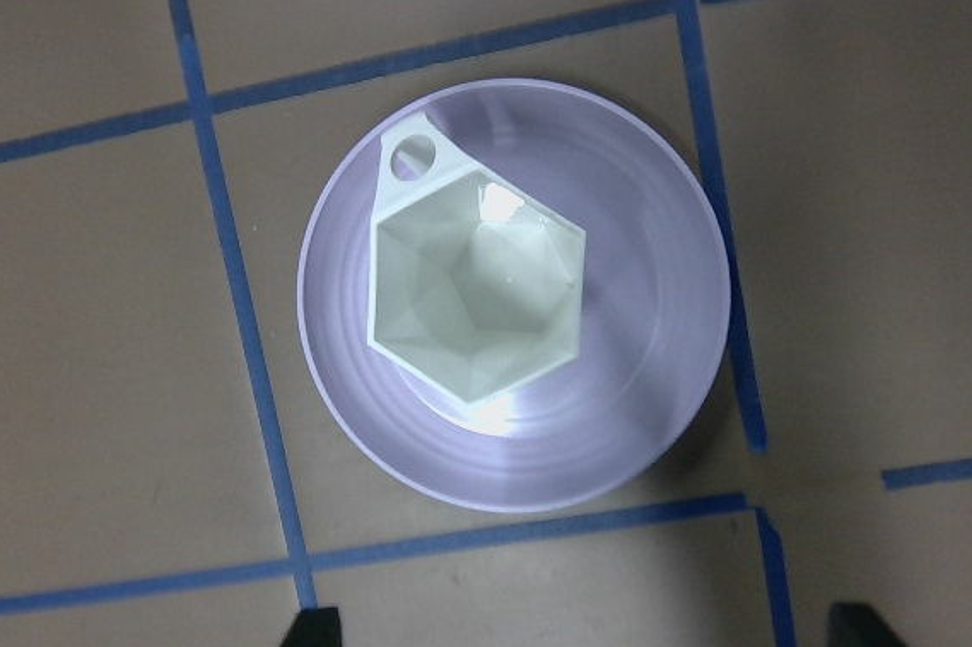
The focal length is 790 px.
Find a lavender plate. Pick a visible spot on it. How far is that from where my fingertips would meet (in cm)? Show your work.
Where the fingertips would meet: at (588, 612), depth ≈ 16.0 cm
Lavender plate: at (581, 429), depth ≈ 38.6 cm
Ahead = object depth − fingertip depth = 38.6 − 16.0 = 22.6 cm
Right of the fingertips ≈ 1.3 cm
Down from the fingertips ≈ -0.7 cm
Straight-line distance = √(ahead² + right² + down²) = √(22.6² + 1.3² + (-0.7)²) = 22.6 cm
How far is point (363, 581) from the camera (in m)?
0.413
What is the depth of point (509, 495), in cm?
37.9
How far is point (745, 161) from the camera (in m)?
0.368
